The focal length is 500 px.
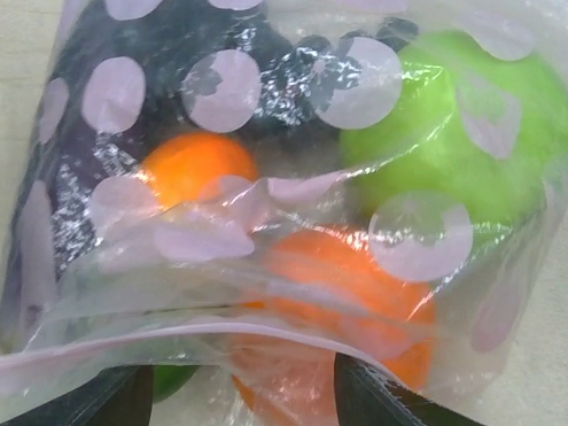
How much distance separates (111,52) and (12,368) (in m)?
0.107

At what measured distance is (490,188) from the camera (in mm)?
154

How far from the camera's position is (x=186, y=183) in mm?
157

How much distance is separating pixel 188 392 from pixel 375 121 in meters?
0.146

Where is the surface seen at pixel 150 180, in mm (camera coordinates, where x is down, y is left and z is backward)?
(-10, 43, -158)

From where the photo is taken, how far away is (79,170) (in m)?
0.164

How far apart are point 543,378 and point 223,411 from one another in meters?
0.136

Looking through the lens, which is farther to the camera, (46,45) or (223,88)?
(46,45)

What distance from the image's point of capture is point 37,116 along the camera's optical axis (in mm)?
189

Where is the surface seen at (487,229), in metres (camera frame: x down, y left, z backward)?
(0.005, -0.060, -0.153)

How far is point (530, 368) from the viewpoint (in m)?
0.209

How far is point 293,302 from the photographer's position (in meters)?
0.146

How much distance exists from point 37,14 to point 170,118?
162 mm

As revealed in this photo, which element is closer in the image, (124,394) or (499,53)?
(124,394)

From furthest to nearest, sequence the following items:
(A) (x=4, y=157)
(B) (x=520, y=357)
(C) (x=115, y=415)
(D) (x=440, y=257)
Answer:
(A) (x=4, y=157) > (B) (x=520, y=357) > (D) (x=440, y=257) > (C) (x=115, y=415)

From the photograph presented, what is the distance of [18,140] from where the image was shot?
0.829 feet

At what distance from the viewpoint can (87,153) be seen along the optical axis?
164mm
